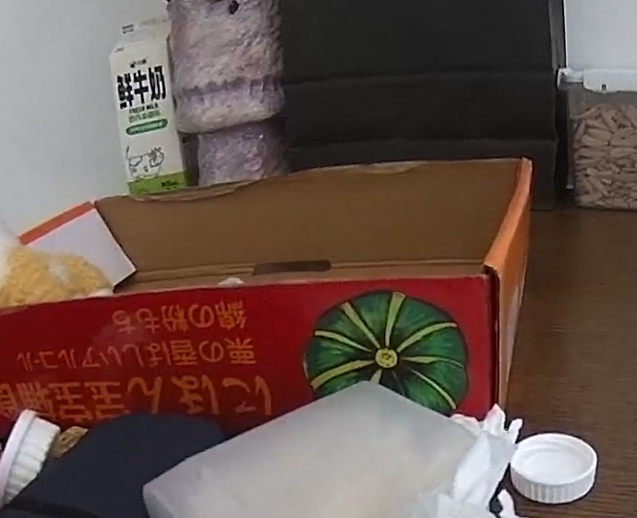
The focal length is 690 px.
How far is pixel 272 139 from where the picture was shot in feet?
2.369

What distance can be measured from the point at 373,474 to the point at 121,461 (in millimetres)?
101

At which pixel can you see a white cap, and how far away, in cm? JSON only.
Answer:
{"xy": [553, 469], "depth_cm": 21.3}

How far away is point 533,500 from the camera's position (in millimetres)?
211

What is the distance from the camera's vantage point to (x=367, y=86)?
0.630m

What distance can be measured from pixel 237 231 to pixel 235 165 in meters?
0.236

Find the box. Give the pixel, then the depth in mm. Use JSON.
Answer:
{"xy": [156, 358], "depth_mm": 268}

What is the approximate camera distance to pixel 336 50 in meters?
0.635

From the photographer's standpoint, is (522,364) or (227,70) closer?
(522,364)

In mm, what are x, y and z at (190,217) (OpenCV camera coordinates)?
(-95, -34, 509)

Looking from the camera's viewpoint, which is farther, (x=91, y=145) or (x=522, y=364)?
(x=91, y=145)

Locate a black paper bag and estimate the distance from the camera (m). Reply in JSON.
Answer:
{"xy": [424, 17], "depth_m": 0.591}

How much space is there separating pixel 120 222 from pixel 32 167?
0.559m

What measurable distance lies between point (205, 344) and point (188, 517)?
9.7cm

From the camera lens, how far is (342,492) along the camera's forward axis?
168mm

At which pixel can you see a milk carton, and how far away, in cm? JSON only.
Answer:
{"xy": [144, 109], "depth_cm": 75.8}

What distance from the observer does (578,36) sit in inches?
24.92

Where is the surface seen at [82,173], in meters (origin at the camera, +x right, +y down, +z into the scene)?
(-0.341, -0.139, 0.953)

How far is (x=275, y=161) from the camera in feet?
2.403

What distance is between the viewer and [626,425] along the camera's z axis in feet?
0.808

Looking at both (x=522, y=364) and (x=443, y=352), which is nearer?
(x=443, y=352)
